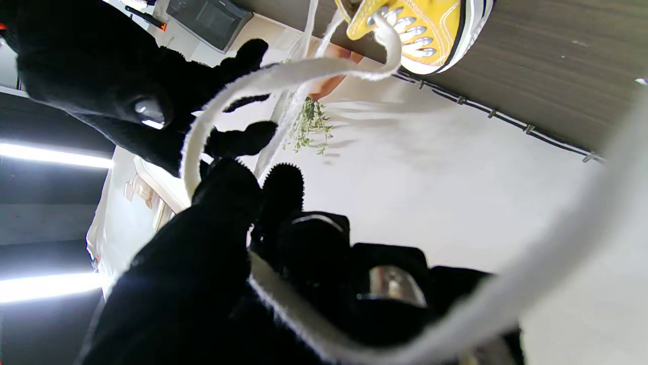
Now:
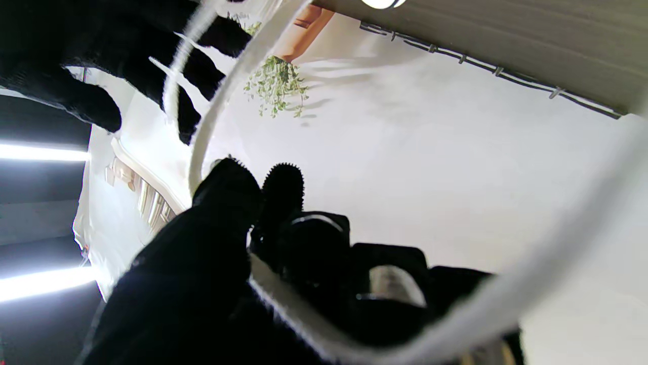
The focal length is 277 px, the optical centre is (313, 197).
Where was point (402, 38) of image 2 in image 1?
[431, 87]
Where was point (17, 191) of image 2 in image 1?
[35, 192]
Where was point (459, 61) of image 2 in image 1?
[489, 115]
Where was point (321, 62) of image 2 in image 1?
[348, 103]
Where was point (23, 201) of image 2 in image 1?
[38, 202]
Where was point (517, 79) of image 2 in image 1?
[548, 139]
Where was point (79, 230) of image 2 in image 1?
[92, 240]
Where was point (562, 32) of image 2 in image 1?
[604, 110]
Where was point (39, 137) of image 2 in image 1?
[62, 142]
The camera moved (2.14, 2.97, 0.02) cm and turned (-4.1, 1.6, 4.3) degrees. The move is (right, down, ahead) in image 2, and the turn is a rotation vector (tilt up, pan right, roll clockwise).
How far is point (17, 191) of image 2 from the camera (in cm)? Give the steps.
In image 1: (35, 192)
Lens distortion: small
Corrected for the turn = (35, 192) rotated by (4.1, -1.6, -4.3) degrees = (18, 194)
Disparity in y = 194 - 191 = 3 px, too small to triangulate
Depth by eye: about 267.7 cm
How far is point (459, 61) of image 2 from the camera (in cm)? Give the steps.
In image 1: (489, 115)
Lens distortion: small
Corrected for the turn = (489, 115) rotated by (4.1, -1.6, -4.3) degrees = (475, 82)
Disparity in y = 82 - 61 = 21 px
Pixels from centre = 82 - 197 = -115 px
Depth = (focal length * move down - pixels from centre * move ahead) / disparity = (277 * 2.97 - (-115) * 0.02) / 21 = (822.69 - (-2.3)) / 21 = 824.99 / 21 = 39.3 cm
